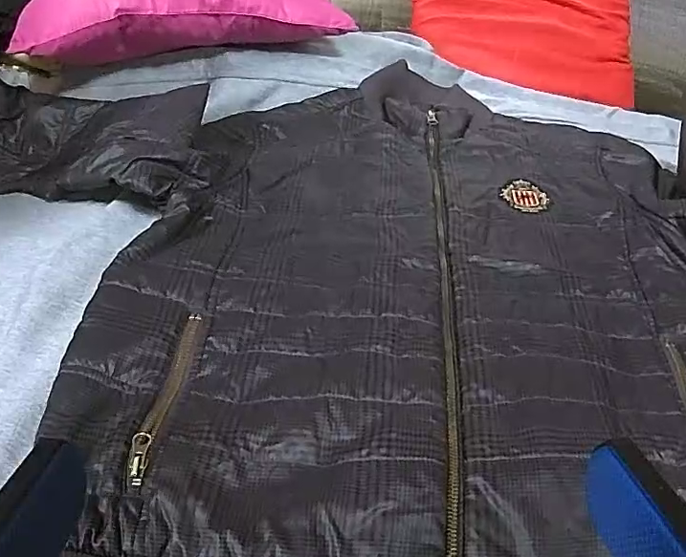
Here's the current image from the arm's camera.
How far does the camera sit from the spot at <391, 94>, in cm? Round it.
70

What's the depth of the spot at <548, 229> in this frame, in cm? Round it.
50

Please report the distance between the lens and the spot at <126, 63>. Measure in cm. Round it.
66

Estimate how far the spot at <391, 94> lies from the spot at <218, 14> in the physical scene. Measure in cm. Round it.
23

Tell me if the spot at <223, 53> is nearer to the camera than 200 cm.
Yes

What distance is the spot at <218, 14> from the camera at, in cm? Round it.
62

